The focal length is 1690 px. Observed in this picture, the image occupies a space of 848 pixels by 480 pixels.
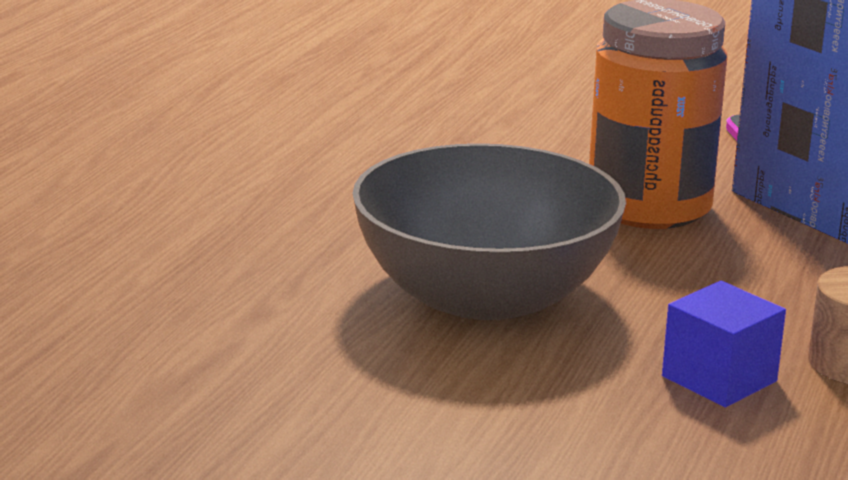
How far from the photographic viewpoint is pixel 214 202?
969 mm

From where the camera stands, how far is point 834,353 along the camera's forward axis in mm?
788

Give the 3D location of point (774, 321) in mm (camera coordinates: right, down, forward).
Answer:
(160, 37, 773)

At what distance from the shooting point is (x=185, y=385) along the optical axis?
30.63 inches

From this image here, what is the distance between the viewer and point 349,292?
868 millimetres

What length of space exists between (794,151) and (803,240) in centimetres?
5.1

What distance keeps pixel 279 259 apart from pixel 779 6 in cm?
30.8

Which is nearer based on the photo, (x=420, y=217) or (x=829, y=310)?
(x=829, y=310)

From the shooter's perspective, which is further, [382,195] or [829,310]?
[382,195]

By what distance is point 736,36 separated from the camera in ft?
4.16

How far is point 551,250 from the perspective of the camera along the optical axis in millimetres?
791

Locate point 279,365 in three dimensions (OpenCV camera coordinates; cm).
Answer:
(-6.8, 5.9, 79.7)

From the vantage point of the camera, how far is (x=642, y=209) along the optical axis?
0.94 m

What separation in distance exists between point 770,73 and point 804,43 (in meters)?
0.03

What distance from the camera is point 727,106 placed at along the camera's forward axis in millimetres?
1130

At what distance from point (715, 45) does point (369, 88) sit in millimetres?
307

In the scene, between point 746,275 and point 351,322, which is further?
point 746,275

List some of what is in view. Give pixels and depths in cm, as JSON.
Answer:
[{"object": "bowl", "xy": [490, 216], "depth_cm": 90.8}, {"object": "cube", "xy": [723, 343], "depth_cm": 75.9}]
